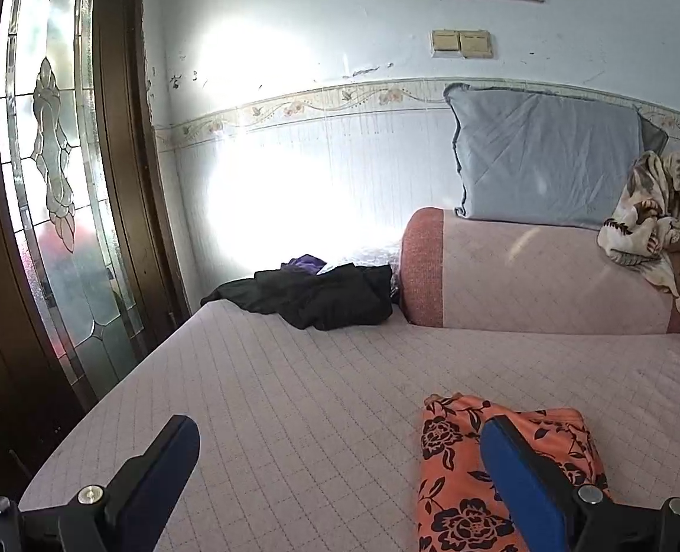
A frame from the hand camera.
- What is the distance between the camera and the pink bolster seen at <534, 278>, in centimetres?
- 72.8 centimetres.
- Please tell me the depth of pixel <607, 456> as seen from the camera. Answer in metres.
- 0.362 metres.
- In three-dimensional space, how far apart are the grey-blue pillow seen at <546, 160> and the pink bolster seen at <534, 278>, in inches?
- 12.5 inches.
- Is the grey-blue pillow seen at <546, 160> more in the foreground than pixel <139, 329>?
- Yes.
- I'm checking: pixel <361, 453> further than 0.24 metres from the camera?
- Yes.
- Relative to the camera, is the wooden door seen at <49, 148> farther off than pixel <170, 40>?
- No.
